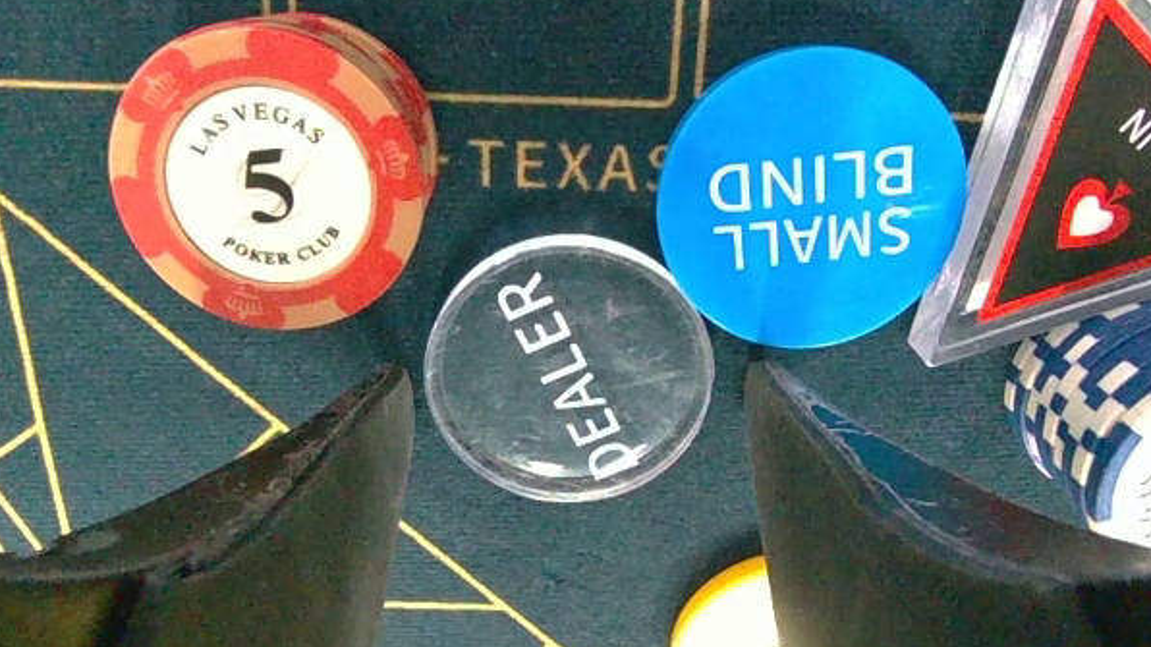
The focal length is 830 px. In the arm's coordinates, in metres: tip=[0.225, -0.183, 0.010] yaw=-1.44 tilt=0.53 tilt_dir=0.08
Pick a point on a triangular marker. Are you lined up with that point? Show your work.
Triangular marker: at (1148, 186)
Going straight down, the gripper lands at: (579, 382)
Error right in the picture ≈ 0.090 m
Error up in the picture ≈ 0.038 m
Picture right, in the arm's axes = (cos(yaw), sin(yaw)) = (cos(-1.44), sin(-1.44)) = (0.130, -0.991)
Picture up, in the arm's axes = (-sin(yaw), cos(yaw)) = (0.991, 0.130)
Move = error right × picture right + error up × picture up = 0.090 × (0.130, -0.991) + 0.038 × (0.991, 0.130) = (0.049, -0.084) m
Target = tip + move = (0.225, -0.183) + (0.049, -0.084) = (0.274, -0.267) m
Distance to move = √(0.049² + (-0.084)²) = 0.097 m
Lined up (within 0.02 m)? 0.097 ≥ 0.02, so no
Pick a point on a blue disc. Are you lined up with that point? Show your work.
Blue disc: at (812, 196)
Going straight down, the gripper lands at: (579, 382)
Error right in the picture ≈ 0.037 m
Error up in the picture ≈ 0.035 m
Picture right, in the arm's axes = (cos(yaw), sin(yaw)) = (cos(-1.44), sin(-1.44)) = (0.130, -0.991)
Picture up, in the arm's axes = (-sin(yaw), cos(yaw)) = (0.991, 0.130)
Move = error right × picture right + error up × picture up = 0.037 × (0.130, -0.991) + 0.035 × (0.991, 0.130) = (0.039, -0.032) m
Target = tip + move = (0.225, -0.183) + (0.039, -0.032) = (0.264, -0.215) m
Distance to move = √(0.039² + (-0.032)²) = 0.050 m
Lined up (within 0.02 m)? 0.050 ≥ 0.02, so no
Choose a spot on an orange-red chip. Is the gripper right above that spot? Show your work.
Orange-red chip: at (271, 174)
Going straight down, the gripper lands at: (579, 382)
Error right in the picture ≈ -0.040 m
Error up in the picture ≈ 0.045 m
Picture right, in the arm's axes = (cos(yaw), sin(yaw)) = (cos(-1.44), sin(-1.44)) = (0.130, -0.991)
Picture up, in the arm's axes = (-sin(yaw), cos(yaw)) = (0.991, 0.130)
Move = error right × picture right + error up × picture up = -0.040 × (0.130, -0.991) + 0.045 × (0.991, 0.130) = (0.039, 0.045) m
Target = tip + move = (0.225, -0.183) + (0.039, 0.045) = (0.264, -0.138) m
Distance to move = √(0.039² + 0.045²) = 0.060 m
Lined up (within 0.02 m)? 0.060 ≥ 0.02, so no
